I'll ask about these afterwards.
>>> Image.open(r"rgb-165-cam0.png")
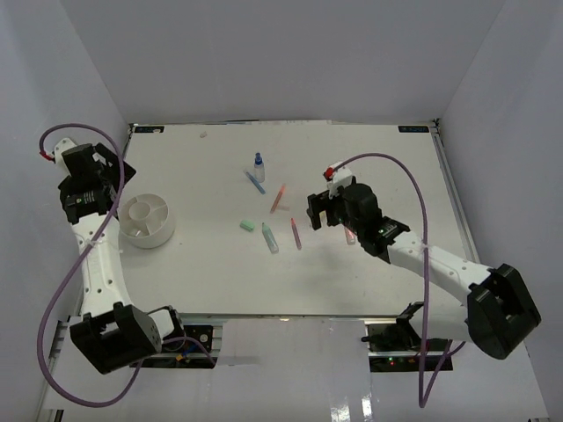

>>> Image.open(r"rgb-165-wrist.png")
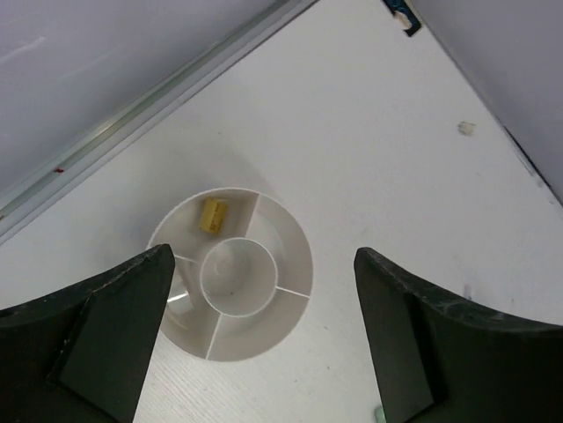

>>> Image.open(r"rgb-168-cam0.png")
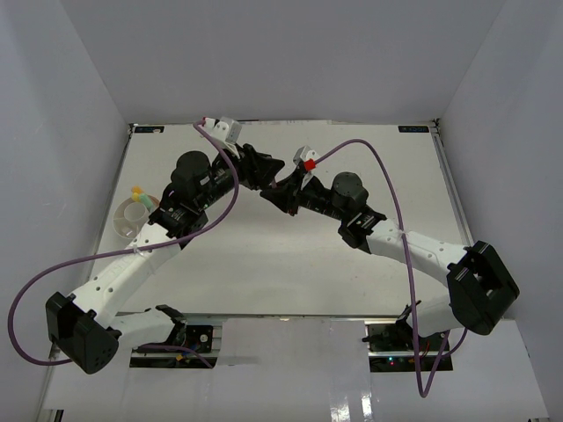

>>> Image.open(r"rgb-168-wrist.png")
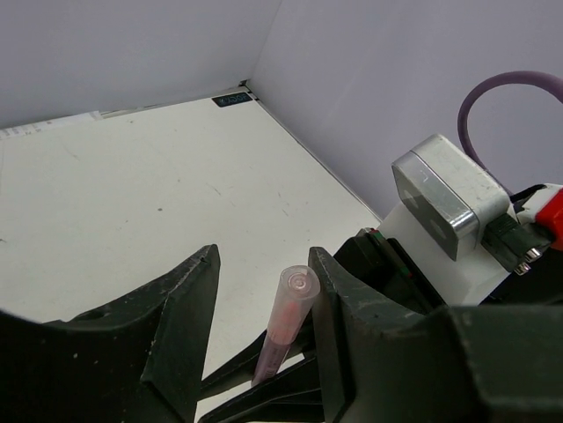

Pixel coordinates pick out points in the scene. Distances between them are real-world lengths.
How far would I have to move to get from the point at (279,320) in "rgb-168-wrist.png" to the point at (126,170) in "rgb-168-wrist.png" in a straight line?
524 mm
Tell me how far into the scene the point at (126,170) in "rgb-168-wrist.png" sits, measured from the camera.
573 mm
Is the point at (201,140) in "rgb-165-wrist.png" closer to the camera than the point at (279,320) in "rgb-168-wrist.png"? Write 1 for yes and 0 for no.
0
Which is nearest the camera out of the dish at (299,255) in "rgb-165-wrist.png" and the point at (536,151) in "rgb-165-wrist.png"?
the dish at (299,255) in "rgb-165-wrist.png"
